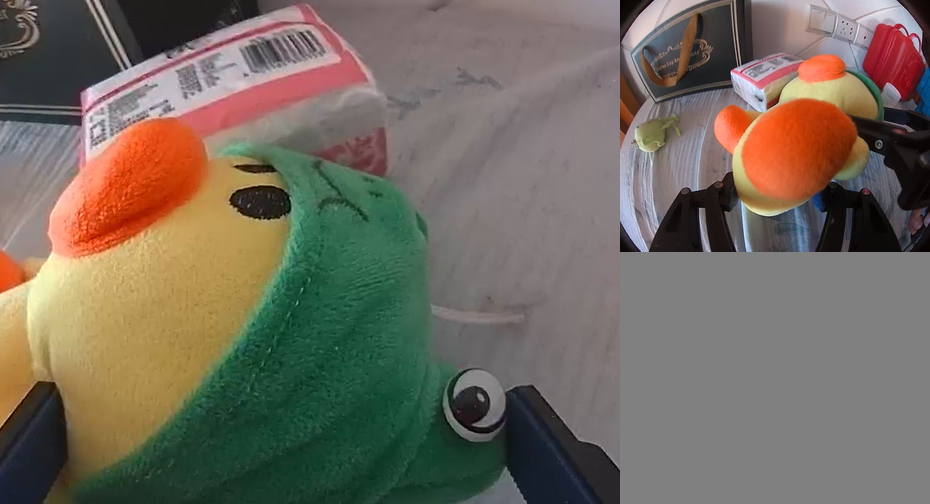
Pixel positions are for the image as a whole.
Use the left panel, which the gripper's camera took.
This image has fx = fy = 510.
**Could you estimate how far the green frog hood at (298, 379) is from the camera? (Unit: cm) Roughly is fine.**
9 centimeters.

**Estimate the camera's range to the pink-and-white tissue pack at (241, 91). (Unit: cm) Roughly is fine.**
18 centimeters.

**Please identify which of pixel (571, 135) and pixel (199, 490) is nearest the camera.**
Pixel (199, 490).

**the depth at pixel (614, 94)? (Unit: cm) Roughly is fine.**
22 centimeters.

**Which is further into the scene, pixel (619, 450) or pixel (46, 156)?**
Pixel (46, 156).

